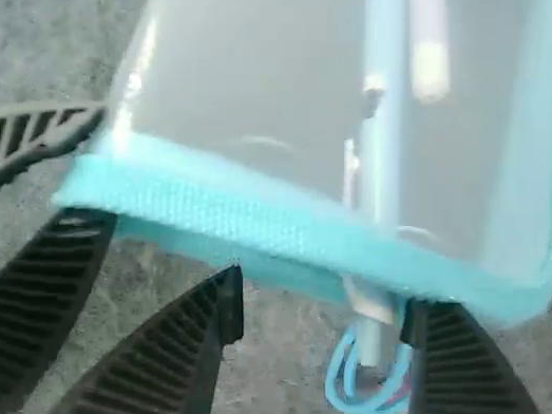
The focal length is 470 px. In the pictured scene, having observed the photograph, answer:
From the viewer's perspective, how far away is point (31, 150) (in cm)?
11.7

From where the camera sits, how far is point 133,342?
0.319ft

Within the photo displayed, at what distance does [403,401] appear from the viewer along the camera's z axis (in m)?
0.24

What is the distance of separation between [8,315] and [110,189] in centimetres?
3.6

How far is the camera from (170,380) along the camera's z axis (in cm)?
8.9

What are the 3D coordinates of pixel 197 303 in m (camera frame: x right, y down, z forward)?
(-0.019, 0.023, 0.113)

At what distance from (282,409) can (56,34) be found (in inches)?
8.15

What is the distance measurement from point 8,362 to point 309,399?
0.17 meters

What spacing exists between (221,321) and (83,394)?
0.04 m

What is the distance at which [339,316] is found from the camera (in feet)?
0.77

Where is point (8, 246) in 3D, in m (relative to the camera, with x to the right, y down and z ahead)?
(-0.127, 0.019, 0.230)

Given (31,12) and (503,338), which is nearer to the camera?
(31,12)

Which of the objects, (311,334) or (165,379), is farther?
(311,334)

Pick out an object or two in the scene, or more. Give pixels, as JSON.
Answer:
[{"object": "pale pen-like stick", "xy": [430, 30]}]

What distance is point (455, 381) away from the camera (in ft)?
0.30

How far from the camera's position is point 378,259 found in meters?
0.12

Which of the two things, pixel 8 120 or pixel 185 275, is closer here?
pixel 8 120

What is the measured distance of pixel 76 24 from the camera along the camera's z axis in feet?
0.68
